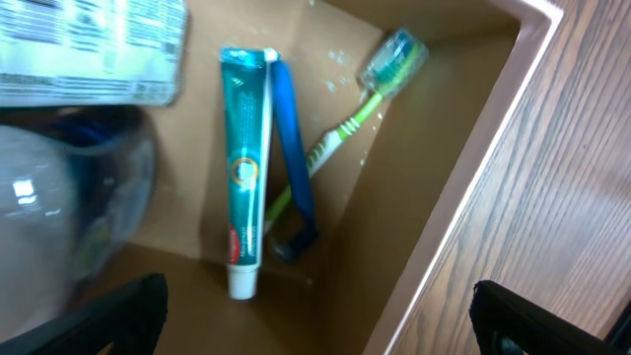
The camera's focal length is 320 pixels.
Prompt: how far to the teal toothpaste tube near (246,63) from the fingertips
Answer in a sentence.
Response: The gap from the gripper tips to the teal toothpaste tube near (246,63) is around 13.8 cm.

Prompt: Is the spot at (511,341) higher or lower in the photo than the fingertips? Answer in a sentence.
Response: In the photo, the spot at (511,341) appears lower than the fingertips.

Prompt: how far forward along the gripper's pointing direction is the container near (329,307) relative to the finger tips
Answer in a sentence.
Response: Depth-wise, along the approach, the container near (329,307) lies in front of the fingers by 7.1 cm.

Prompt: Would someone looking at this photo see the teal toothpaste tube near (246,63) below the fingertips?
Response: No.

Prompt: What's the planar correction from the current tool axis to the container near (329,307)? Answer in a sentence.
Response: To line the gripper up with the container near (329,307) in its own frame, it should move 0.9 cm right and 8.5 cm down.

